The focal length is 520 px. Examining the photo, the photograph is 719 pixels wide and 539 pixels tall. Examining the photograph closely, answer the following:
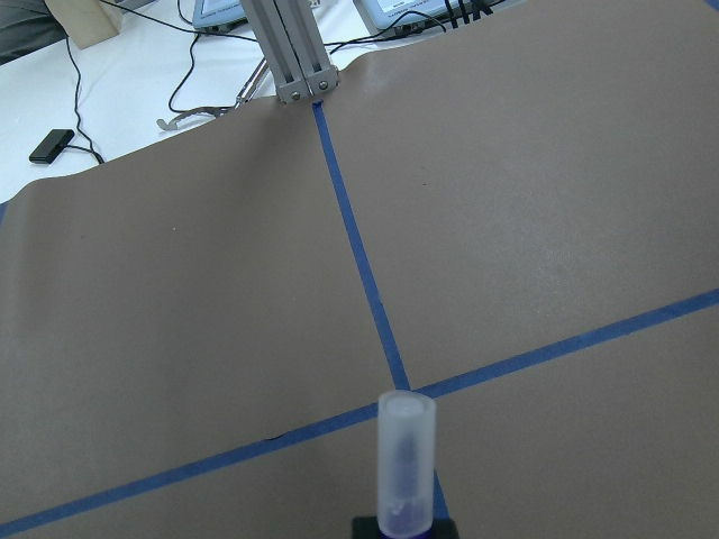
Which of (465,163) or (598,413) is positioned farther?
(465,163)

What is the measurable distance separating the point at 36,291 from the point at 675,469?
55.9cm

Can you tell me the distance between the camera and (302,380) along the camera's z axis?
384 millimetres

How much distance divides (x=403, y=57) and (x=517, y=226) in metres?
0.271

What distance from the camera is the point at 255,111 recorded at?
59.3 cm

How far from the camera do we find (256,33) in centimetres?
51.4

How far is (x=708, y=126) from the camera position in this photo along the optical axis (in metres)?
0.416

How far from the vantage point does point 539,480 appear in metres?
0.305

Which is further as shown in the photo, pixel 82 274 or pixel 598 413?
pixel 82 274

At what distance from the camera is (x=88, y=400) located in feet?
1.396

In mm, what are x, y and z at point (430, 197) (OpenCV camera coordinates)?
(62, -61, 451)

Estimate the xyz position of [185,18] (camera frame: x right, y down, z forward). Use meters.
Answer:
(-0.342, -0.491, 1.019)

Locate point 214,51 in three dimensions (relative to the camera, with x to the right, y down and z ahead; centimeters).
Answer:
(-25.8, -38.4, 91.7)

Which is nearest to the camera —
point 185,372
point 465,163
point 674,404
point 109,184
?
point 674,404

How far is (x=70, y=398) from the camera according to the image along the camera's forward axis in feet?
1.417

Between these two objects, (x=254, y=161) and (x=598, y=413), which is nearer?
(x=598, y=413)

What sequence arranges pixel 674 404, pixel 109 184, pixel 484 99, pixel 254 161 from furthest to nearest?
pixel 109 184 > pixel 254 161 > pixel 484 99 > pixel 674 404

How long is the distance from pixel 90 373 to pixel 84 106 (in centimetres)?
67.3

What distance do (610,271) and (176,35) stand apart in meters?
0.929

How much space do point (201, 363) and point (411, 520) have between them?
307 millimetres

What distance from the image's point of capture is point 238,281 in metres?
0.456

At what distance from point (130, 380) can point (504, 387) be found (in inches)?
11.67

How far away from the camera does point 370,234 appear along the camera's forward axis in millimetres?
445
